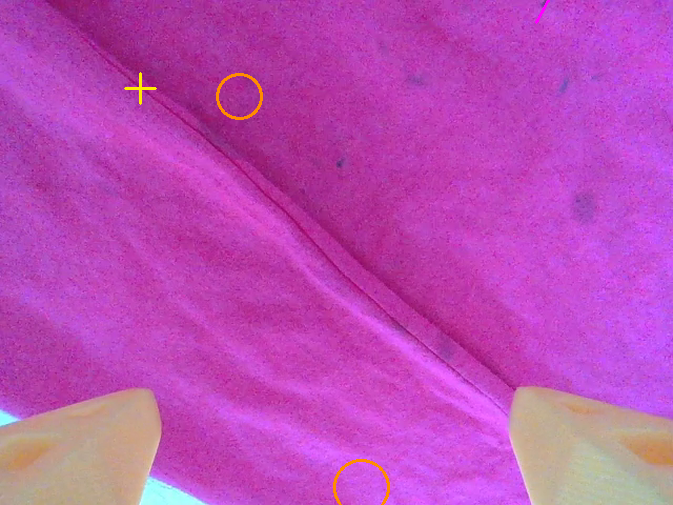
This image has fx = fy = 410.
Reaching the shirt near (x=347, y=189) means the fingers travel 0.2 inches right, 1.2 inches up and 2.5 inches forward.
